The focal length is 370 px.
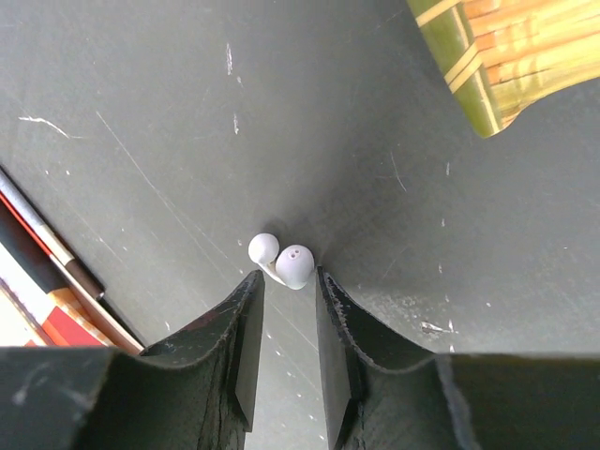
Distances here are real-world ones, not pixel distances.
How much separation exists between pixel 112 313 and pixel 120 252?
0.06 metres

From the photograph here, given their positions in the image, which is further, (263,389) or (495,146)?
(263,389)

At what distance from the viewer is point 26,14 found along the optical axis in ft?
0.55

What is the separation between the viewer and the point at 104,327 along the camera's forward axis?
0.808 feet

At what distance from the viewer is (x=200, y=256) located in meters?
0.18

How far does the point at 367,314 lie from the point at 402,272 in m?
0.04

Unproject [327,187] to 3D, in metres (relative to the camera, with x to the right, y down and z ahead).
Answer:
(0.010, -0.015, 0.132)

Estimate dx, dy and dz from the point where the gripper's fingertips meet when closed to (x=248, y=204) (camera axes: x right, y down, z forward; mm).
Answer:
(-17, -30, 4)

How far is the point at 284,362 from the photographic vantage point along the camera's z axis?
18.8cm

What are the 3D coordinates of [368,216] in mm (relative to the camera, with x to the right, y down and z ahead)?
(24, -4, 129)

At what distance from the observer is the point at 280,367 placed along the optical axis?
19.0 centimetres

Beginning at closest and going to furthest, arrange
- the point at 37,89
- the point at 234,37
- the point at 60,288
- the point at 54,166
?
the point at 234,37 → the point at 37,89 → the point at 54,166 → the point at 60,288

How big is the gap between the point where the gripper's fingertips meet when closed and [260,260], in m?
0.01

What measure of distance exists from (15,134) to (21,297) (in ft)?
0.56

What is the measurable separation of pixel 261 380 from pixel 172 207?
10.6 cm

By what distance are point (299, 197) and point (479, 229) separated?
6.3 cm

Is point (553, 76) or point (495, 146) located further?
point (495, 146)

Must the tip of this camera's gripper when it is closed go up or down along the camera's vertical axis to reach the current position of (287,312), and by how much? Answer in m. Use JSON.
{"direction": "down", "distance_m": 0.019}

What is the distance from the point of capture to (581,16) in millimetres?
64

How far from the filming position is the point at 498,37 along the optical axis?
2.69 inches

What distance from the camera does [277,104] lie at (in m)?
0.13

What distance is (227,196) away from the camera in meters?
0.16

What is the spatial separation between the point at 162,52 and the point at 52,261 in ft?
0.58

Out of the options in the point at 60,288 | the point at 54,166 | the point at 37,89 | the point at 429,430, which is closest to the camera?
the point at 429,430

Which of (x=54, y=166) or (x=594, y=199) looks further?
(x=54, y=166)

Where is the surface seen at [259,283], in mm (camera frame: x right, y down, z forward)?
(-14, 20, 129)

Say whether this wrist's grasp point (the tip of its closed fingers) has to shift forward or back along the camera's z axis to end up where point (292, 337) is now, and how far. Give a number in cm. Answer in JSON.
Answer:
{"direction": "forward", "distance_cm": 2.7}
